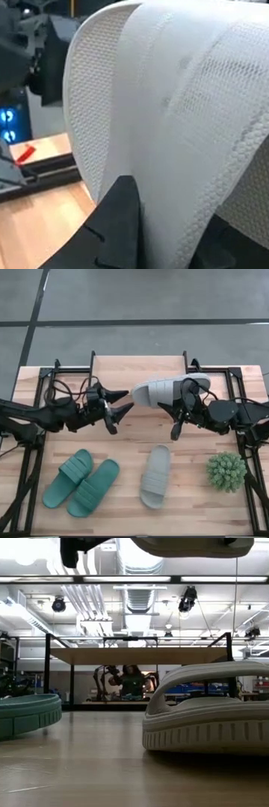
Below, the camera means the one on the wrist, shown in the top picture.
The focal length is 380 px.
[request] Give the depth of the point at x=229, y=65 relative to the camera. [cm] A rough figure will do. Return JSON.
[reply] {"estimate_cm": 9}
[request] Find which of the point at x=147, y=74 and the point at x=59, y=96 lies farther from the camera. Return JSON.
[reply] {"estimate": "point at x=59, y=96"}
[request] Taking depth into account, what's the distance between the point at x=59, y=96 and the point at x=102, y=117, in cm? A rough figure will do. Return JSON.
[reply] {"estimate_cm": 11}
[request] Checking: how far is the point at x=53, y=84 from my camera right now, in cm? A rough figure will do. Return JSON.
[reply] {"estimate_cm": 25}
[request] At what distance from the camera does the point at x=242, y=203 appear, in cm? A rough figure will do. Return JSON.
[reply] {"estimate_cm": 14}
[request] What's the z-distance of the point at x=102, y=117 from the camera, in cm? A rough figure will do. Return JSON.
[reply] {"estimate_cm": 15}
